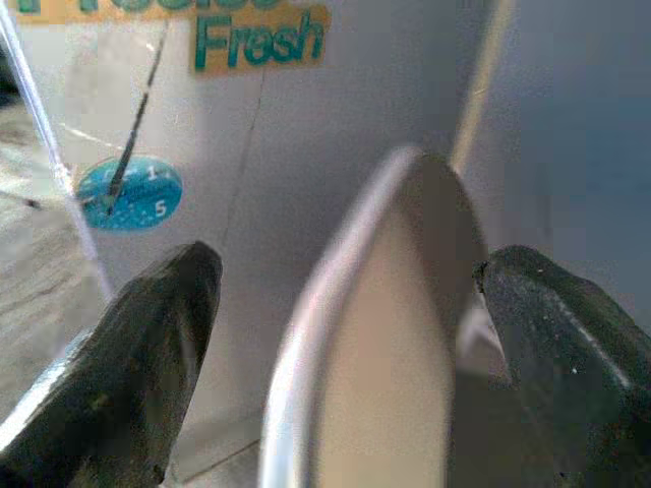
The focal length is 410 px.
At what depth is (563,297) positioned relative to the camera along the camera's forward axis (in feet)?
0.239

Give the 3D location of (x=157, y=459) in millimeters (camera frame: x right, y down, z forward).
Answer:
(-28, 36, 68)

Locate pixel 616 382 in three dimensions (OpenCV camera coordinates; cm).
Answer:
(4.3, 2.1, 6.0)

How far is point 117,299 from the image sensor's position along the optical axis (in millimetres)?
77

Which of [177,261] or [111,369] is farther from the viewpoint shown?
[177,261]

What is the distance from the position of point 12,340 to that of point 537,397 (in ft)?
4.211

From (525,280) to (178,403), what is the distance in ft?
0.231

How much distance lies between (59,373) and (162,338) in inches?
0.59

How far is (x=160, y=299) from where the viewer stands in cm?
7.1

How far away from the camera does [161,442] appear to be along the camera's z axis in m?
0.069

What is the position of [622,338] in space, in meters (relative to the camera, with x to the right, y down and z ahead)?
(0.046, 0.015, 0.064)

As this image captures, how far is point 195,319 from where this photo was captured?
0.262ft

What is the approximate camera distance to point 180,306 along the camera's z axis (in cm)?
7.4

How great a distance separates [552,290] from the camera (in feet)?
0.246

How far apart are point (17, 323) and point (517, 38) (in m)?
1.279

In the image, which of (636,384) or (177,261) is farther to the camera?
(177,261)

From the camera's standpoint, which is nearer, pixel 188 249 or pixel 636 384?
pixel 636 384

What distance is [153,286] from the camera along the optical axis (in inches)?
2.95

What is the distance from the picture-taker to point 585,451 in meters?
0.067
